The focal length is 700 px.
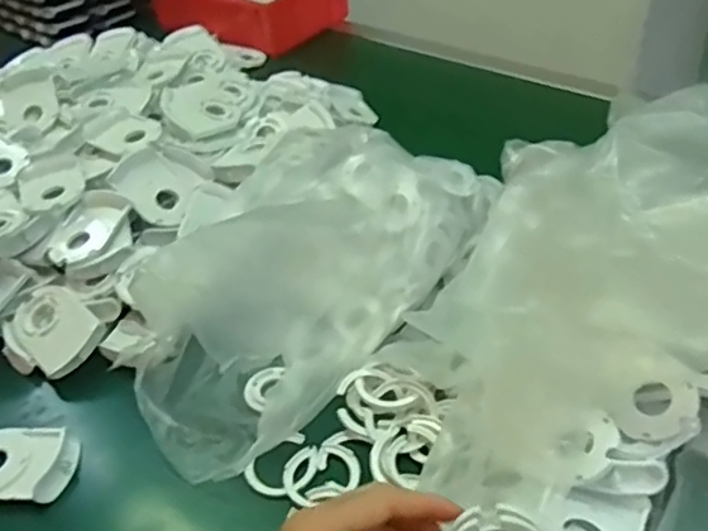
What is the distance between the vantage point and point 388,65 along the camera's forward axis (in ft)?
4.090

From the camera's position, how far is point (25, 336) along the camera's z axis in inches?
23.17

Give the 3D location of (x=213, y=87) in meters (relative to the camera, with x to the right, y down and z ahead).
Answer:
(-0.162, -0.204, 0.804)

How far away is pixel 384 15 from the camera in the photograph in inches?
69.26

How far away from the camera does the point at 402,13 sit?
5.788 feet

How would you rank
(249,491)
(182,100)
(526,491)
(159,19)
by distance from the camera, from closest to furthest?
(526,491), (249,491), (182,100), (159,19)

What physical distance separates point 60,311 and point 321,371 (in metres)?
0.237

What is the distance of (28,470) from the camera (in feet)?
1.611

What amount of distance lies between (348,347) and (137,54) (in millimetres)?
521

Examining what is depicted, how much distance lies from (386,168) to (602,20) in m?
1.291

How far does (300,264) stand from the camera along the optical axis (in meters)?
0.569

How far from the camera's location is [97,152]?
0.730 m

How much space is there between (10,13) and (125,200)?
77.4 centimetres

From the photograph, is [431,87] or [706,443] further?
[431,87]

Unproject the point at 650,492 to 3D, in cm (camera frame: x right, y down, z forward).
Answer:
(18.3, 14.0, 43.5)

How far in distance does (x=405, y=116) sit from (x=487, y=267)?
788 millimetres

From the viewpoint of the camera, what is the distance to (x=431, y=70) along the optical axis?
1.247 m

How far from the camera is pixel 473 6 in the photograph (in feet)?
5.781

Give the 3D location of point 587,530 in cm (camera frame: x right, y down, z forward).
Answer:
(13.9, 15.8, 42.1)

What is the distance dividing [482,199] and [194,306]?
273 mm

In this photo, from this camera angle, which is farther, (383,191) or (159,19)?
(159,19)

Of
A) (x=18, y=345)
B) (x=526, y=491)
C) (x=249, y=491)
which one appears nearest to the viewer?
(x=526, y=491)

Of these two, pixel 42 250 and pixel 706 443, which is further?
pixel 42 250
